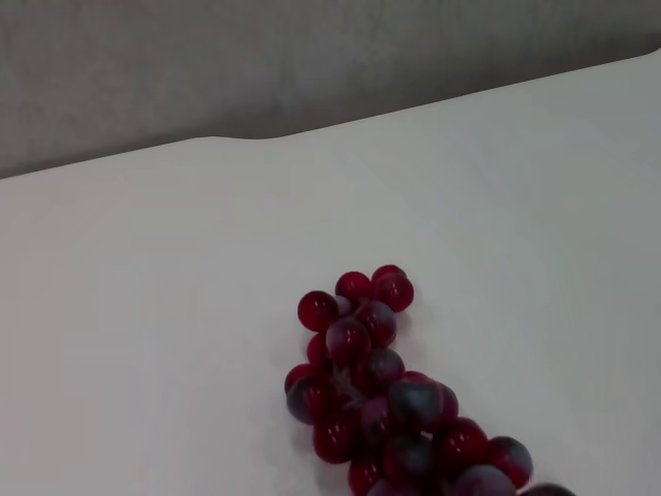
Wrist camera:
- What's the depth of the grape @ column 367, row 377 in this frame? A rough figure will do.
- roughly 250 mm
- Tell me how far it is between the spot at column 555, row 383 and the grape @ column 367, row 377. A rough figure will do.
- roughly 87 mm
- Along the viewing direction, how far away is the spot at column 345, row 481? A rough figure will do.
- roughly 248 mm
